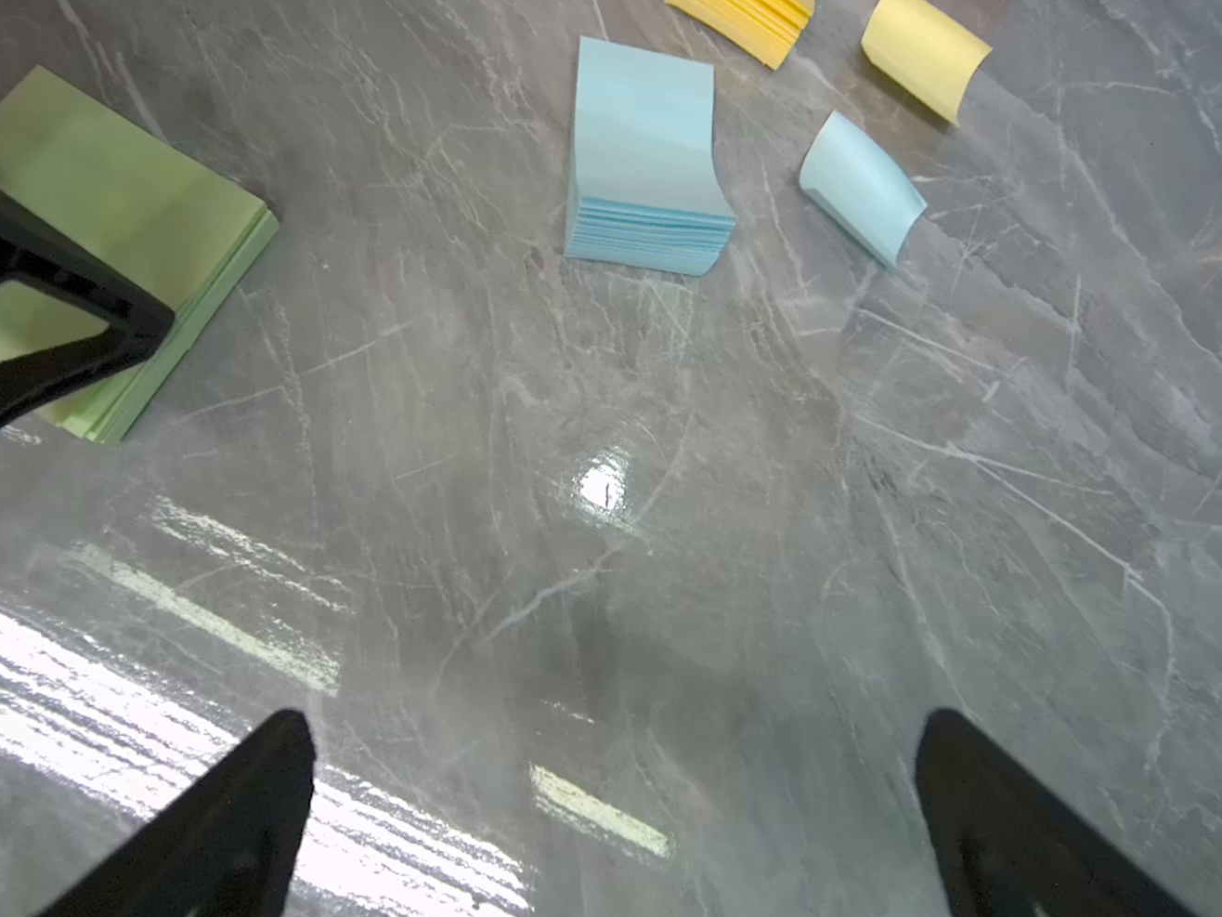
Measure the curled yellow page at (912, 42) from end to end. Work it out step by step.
Physical size ≈ 5.2 cm
Edges: (872, 14), (969, 83)
Size in the image = sqrt((969 - 872)^2 + (83 - 14)^2) = 119 px
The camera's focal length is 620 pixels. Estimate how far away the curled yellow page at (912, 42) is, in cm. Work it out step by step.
Depth = focal length * physical size / size in the image = 620 * 5.2 / 119 = 27.1 cm
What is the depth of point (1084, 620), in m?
0.24
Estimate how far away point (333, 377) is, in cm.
19.6
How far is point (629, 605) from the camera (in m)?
0.21
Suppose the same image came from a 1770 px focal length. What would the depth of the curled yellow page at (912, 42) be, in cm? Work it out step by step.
Depth = focal length * physical size / size in the image = 1770 * 5.2 / 119 = 77.3 cm
